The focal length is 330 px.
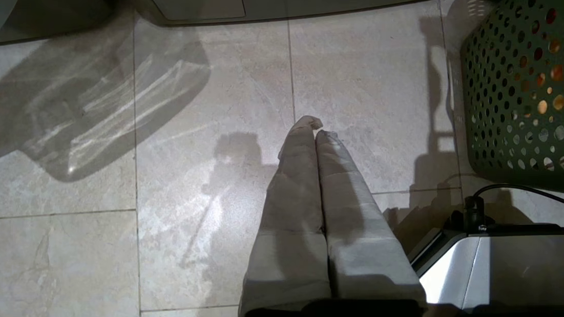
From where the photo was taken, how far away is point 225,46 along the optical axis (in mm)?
706

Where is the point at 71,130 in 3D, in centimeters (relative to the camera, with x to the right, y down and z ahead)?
(-43.7, -5.9, 69.3)

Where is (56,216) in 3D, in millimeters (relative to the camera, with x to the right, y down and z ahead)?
(-460, 118, 680)

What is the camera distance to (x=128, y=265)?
673 millimetres

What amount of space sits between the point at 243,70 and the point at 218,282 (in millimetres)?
435

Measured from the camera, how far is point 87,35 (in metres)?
0.707

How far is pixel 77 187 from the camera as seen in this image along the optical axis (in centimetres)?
68.4

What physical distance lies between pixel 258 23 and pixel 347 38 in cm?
19.1

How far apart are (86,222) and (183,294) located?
246 mm

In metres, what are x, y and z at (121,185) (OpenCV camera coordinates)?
(-0.327, 0.054, 0.685)

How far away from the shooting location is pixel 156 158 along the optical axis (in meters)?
0.689

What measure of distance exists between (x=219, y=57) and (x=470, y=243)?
567 mm

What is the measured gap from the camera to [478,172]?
2.159 ft

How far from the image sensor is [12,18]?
0.627 metres

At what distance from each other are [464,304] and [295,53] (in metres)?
0.538

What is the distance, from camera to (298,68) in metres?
0.703

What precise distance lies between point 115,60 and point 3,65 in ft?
0.777

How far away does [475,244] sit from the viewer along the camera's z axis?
0.429 meters
